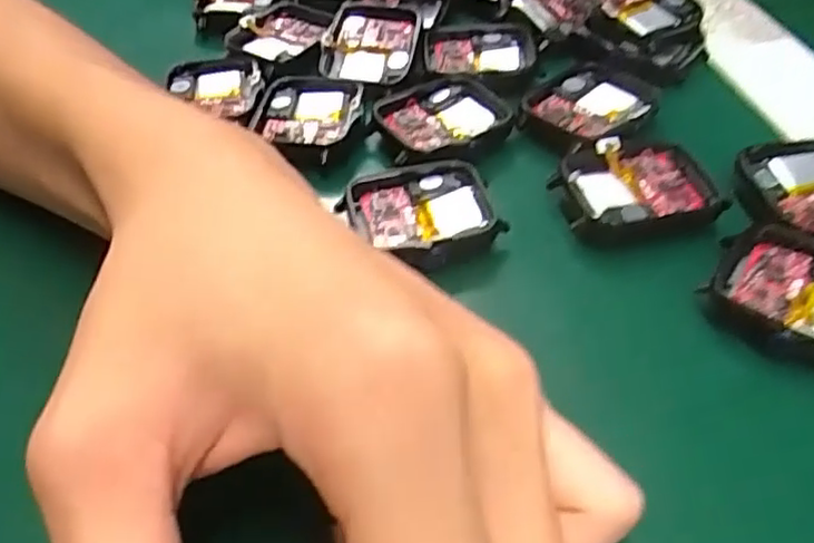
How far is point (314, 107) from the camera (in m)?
0.264
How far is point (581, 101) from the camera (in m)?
0.254
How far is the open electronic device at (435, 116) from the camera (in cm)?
25.7
